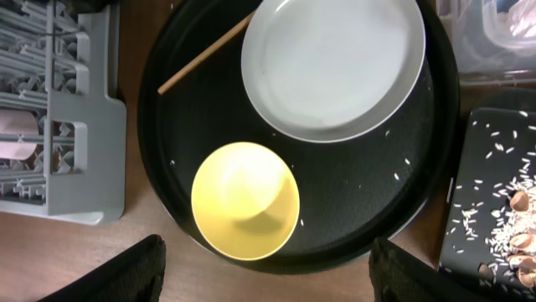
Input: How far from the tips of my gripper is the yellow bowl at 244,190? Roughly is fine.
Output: 0.22 m
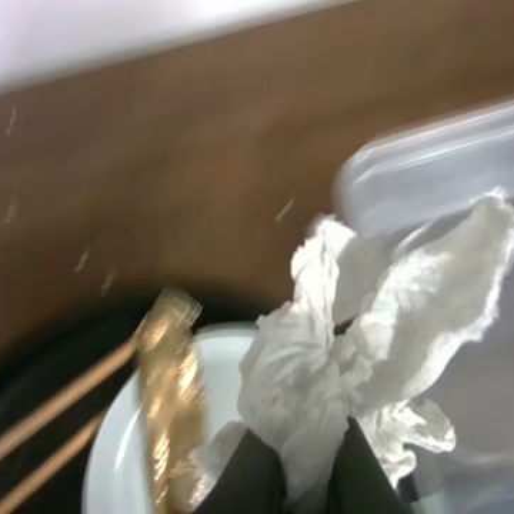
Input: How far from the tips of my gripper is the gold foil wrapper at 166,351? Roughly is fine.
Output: 0.21 m
